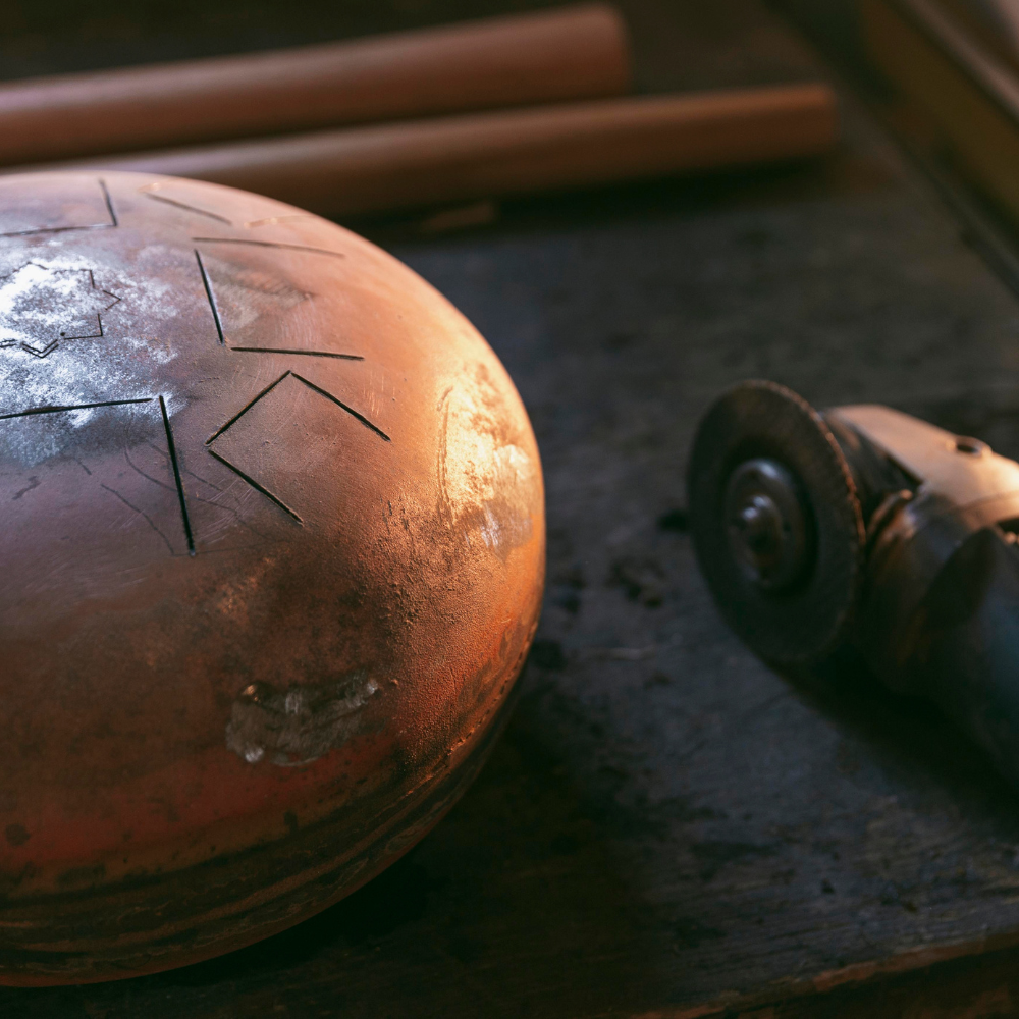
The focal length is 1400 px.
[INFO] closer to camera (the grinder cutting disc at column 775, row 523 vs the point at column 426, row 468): The point at column 426, row 468.
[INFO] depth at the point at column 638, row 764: 49.9 centimetres.
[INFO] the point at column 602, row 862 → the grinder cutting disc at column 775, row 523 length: 13.2 centimetres.
